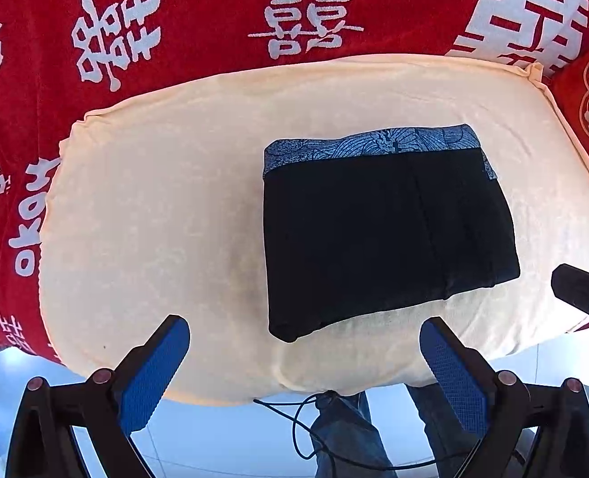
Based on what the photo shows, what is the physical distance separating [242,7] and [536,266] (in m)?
0.583

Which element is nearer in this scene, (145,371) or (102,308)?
(145,371)

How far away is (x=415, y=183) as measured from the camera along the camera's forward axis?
267 millimetres

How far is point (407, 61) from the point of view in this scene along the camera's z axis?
379mm

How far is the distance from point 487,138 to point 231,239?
0.418 meters

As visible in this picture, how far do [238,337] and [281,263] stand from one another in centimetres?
13.2

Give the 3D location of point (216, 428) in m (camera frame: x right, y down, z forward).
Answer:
(-0.266, 0.637, 0.745)

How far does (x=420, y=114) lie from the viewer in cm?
36.4

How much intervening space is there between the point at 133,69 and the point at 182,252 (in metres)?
0.338

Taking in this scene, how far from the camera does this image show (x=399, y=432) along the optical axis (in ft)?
2.413

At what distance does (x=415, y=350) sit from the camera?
0.305 metres

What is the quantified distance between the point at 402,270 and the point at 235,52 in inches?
16.44

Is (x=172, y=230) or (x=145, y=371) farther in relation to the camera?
(x=172, y=230)

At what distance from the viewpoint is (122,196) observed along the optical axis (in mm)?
388

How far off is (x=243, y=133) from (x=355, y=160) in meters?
0.200

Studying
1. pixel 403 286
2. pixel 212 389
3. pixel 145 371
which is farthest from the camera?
pixel 212 389

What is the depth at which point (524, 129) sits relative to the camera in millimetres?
332

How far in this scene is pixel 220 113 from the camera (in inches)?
16.15

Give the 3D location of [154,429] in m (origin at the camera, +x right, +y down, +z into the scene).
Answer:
(-0.526, 0.708, 0.747)

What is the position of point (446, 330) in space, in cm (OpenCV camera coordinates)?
(6.0, 3.7, 9.3)

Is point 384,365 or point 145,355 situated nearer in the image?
point 145,355

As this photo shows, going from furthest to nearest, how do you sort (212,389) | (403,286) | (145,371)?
1. (212,389)
2. (403,286)
3. (145,371)

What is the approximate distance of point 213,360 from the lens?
330 mm
